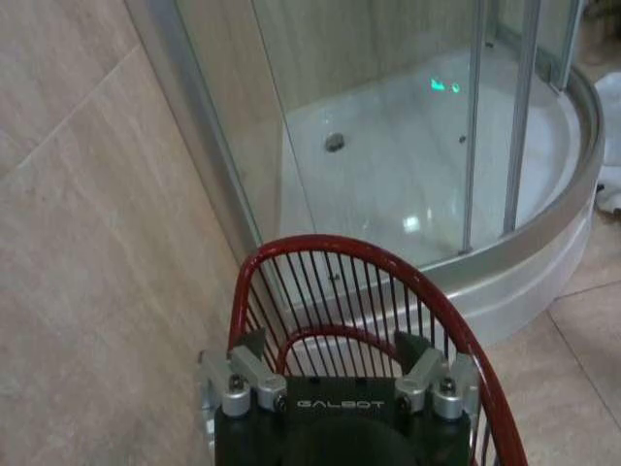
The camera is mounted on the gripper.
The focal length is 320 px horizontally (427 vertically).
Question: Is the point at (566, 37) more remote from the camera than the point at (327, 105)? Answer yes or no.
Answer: yes

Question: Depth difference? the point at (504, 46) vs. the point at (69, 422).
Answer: by 23.0cm

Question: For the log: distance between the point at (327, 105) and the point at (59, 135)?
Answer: I get 30.7cm.

